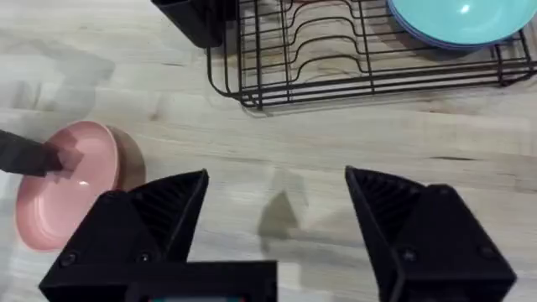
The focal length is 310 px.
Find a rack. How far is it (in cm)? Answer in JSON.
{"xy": [308, 50], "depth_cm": 43.5}
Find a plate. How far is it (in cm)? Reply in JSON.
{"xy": [56, 196], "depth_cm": 43.7}
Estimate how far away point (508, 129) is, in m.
0.378
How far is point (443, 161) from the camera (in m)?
0.380
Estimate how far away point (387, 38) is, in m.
0.423
